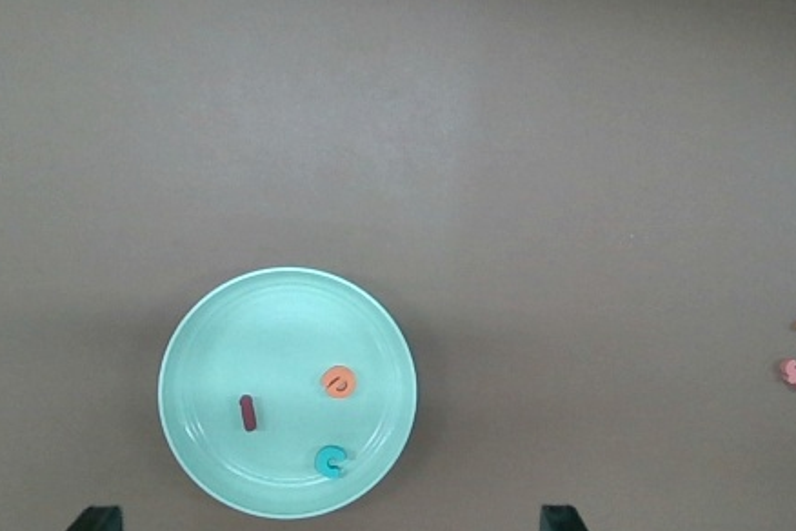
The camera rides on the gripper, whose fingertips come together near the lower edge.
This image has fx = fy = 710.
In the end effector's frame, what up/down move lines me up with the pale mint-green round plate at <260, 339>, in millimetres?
down: 39 mm
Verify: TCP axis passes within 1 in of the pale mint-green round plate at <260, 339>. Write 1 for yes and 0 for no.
0
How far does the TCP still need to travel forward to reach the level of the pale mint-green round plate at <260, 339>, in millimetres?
392 mm
